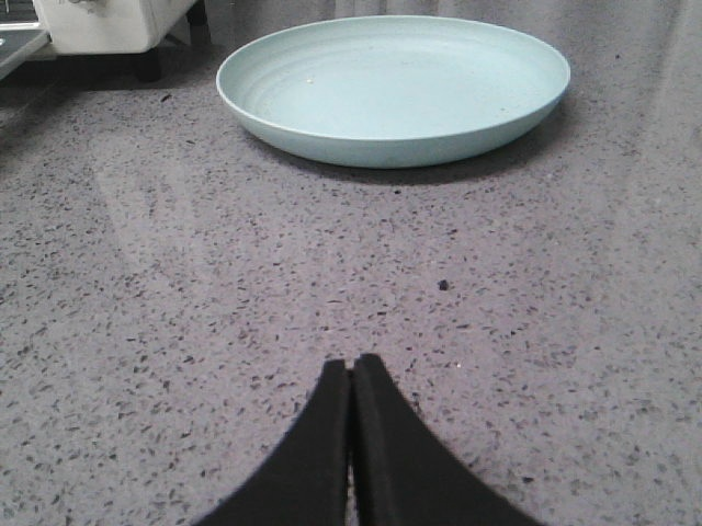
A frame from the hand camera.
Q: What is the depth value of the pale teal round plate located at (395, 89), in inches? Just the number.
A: 13.8
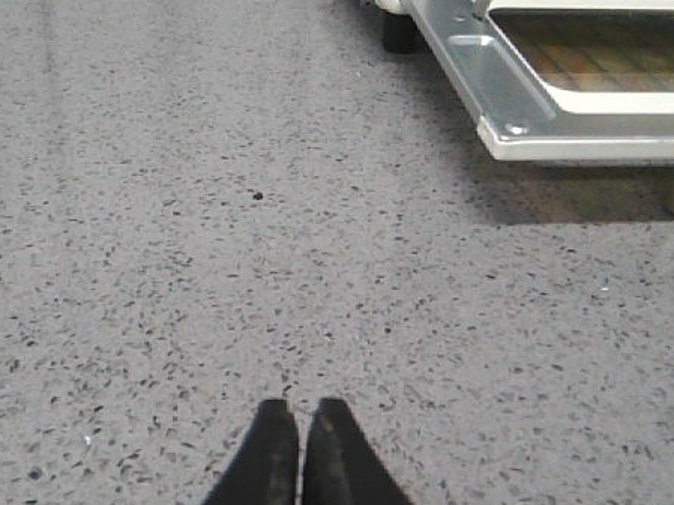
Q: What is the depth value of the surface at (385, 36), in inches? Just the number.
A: 15.2
